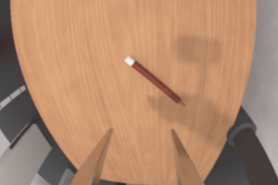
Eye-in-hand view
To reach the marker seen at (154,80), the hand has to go right.
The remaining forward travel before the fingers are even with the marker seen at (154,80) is eleven centimetres.
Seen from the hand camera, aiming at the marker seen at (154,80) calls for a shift up.
